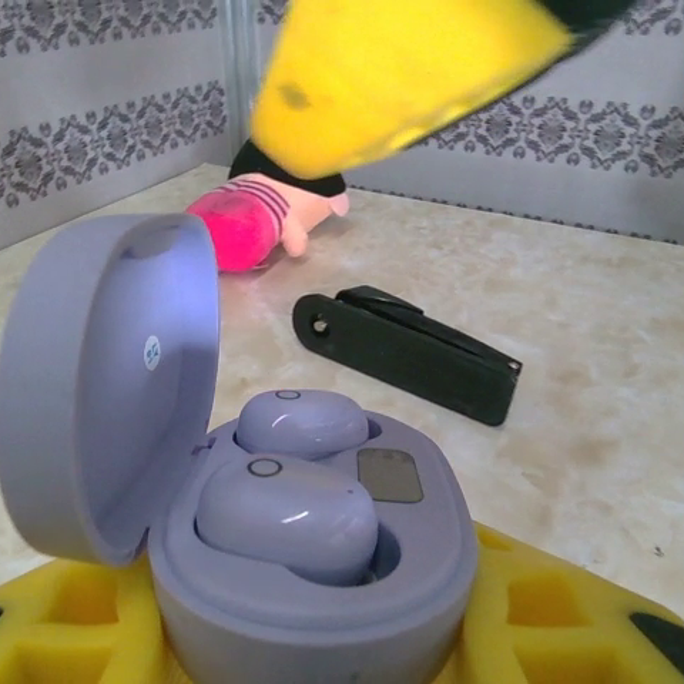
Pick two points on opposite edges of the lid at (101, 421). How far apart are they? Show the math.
Physical size ≈ 3.7 cm
Edge pixels: (90, 560), (119, 217)
Size in pixels = √((119 - 90)² + (560 - 217)²) = 344 px
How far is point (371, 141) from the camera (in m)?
0.109
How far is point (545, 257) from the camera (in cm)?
51.9
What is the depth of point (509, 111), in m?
0.638
